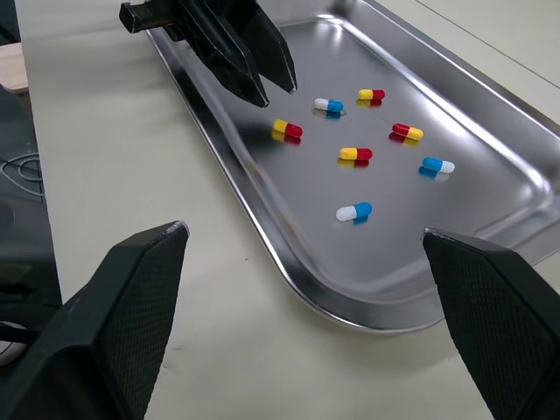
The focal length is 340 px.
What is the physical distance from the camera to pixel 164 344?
0.08 meters

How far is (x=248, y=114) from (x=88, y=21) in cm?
19.7

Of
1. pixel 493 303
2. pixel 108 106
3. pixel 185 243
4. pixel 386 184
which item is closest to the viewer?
pixel 493 303

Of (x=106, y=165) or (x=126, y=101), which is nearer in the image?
(x=106, y=165)

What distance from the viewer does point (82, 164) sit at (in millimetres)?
199

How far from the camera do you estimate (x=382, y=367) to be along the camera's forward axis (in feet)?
0.45

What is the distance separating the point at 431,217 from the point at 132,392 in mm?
173

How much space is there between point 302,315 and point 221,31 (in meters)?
0.16

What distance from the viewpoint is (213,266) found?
164 millimetres

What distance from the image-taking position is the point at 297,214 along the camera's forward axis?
18.5 cm

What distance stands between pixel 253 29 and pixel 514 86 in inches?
8.85

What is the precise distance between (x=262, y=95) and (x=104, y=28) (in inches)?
7.95

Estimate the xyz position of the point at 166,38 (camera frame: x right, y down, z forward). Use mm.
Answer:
(-82, -124, 243)

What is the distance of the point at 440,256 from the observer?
0.09 m

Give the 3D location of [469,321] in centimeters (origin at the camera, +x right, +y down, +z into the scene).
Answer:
(4.4, 2.6, 7.8)

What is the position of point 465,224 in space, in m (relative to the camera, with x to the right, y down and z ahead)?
(0.103, 0.007, 0.190)

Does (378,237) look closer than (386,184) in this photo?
Yes

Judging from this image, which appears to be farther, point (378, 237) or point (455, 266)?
point (378, 237)

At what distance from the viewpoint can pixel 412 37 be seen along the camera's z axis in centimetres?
27.7

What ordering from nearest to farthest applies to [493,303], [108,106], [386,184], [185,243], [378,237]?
[493,303], [185,243], [378,237], [386,184], [108,106]

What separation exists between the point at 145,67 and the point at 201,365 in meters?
0.23

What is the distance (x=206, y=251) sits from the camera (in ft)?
0.56

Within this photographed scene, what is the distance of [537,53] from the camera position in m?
0.32
